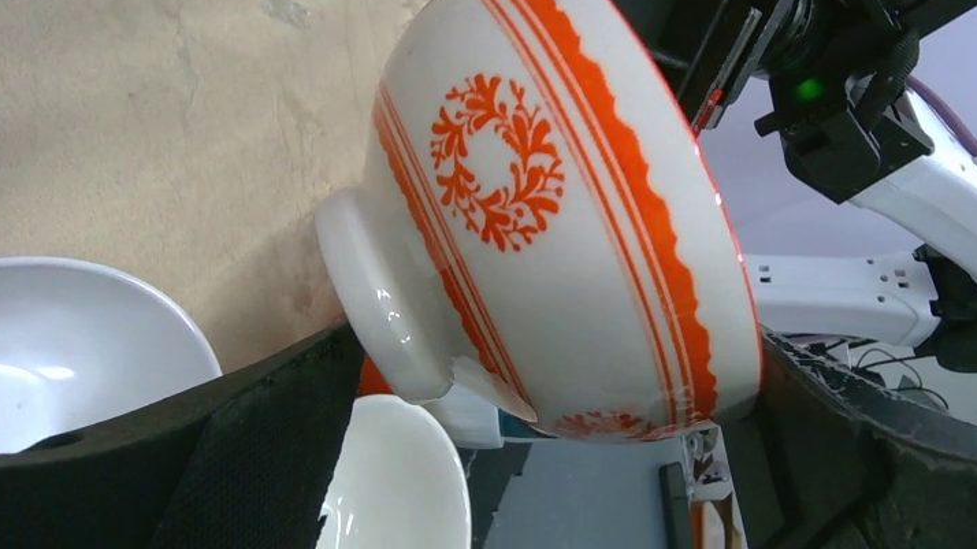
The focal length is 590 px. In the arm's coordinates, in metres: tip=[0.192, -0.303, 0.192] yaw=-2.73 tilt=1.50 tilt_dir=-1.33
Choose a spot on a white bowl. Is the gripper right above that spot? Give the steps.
White bowl: at (96, 349)
Spot straight below the gripper: (89, 404)
Error right in the image ≈ -0.018 m
Error up in the image ≈ 0.010 m
Image right, in the arm's axes = (cos(yaw), sin(yaw)) = (cos(-2.73), sin(-2.73)) = (-0.916, -0.400)
Image up, in the arm's axes = (-sin(yaw), cos(yaw)) = (0.400, -0.916)
Move = error right * image right + error up * image up = -0.018 * (-0.916, -0.400) + 0.010 * (0.400, -0.916) = (0.020, -0.002) m
Goal = tip + move = (0.192, -0.303) + (0.020, -0.002) = (0.212, -0.305) m
Distance to move = sqrt(0.020^2 + (-0.002)^2) = 0.02010 m
Lined up (within 0.02 m)? 0.02010 >= 0.02, so no
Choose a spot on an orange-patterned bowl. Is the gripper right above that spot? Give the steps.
Orange-patterned bowl: at (528, 241)
Spot straight below the gripper: (89, 404)
Error right in the image ≈ -0.053 m, after correcting for the viewing angle (in raw pixels, the point is right of the landing spot)
Error up in the image ≈ -0.009 m, after correcting for the viewing angle (in raw pixels, the point is above the landing spot)
Image right, in the arm's axes = (cos(yaw), sin(yaw)) = (cos(-2.73), sin(-2.73)) = (-0.916, -0.400)
Image up, in the arm's axes = (-sin(yaw), cos(yaw)) = (0.400, -0.916)
Move = error right * image right + error up * image up = -0.053 * (-0.916, -0.400) + (-0.009) * (0.400, -0.916) = (0.045, 0.029) m
Goal = tip + move = (0.192, -0.303) + (0.045, 0.029) = (0.237, -0.274) m
Distance to move = sqrt(0.045^2 + 0.029^2) = 0.054 m
Lined up (within 0.02 m)? 0.054 >= 0.02, so no
